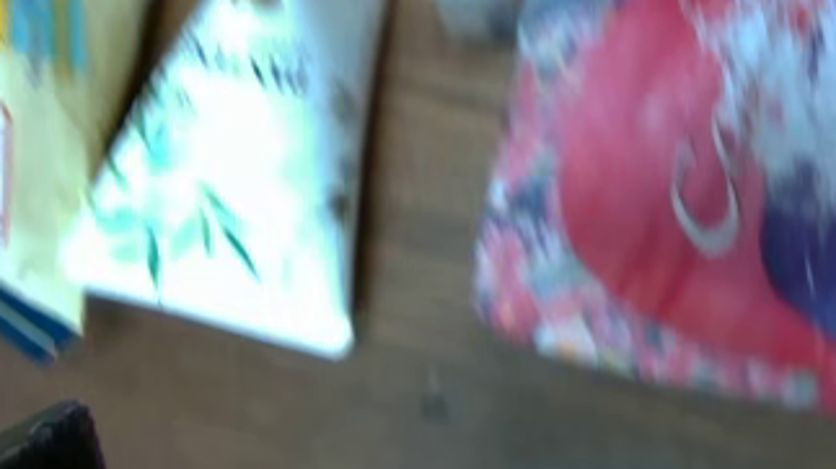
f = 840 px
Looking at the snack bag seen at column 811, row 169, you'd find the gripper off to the left in this shot.
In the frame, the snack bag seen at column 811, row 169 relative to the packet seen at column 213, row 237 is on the right.
